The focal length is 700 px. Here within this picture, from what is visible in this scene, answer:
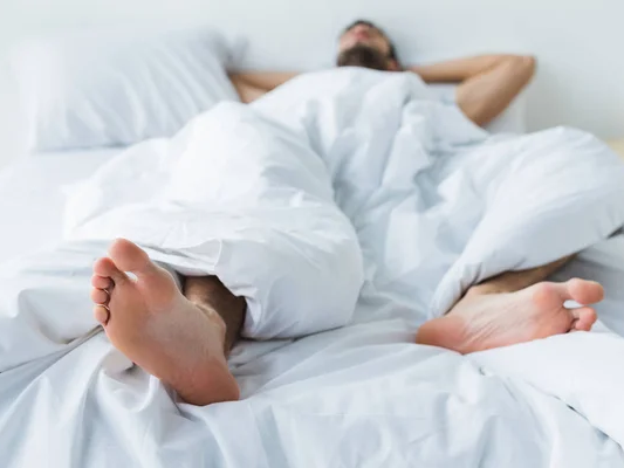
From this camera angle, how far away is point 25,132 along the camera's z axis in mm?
1959

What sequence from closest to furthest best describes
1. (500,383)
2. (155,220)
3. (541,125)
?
(500,383) < (155,220) < (541,125)

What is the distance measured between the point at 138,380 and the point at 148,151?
760mm

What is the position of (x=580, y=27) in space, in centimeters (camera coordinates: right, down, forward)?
(73, -56, 192)

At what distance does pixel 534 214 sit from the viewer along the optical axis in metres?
1.05

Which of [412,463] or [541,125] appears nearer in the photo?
[412,463]

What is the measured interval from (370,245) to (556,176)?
0.32 m

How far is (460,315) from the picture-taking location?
0.92 m

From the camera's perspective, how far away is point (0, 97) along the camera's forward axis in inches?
77.5

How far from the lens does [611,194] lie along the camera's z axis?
109 centimetres

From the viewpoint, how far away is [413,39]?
1.96 meters

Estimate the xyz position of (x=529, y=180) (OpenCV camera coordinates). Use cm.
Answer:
(35, -9, 114)

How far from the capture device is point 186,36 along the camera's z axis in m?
1.87

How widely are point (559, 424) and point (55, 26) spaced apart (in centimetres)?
179

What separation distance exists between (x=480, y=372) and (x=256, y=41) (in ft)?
4.65

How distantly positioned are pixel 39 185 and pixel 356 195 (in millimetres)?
726

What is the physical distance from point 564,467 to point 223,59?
158cm

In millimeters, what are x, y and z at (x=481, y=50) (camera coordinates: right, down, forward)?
(470, -507, 1950)

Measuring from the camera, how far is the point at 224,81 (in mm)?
1856

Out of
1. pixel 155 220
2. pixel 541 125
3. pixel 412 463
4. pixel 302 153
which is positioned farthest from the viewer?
pixel 541 125

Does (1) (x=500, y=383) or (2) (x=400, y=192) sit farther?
(2) (x=400, y=192)

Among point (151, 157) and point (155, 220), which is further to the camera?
point (151, 157)

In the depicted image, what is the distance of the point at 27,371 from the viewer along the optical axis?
69 centimetres
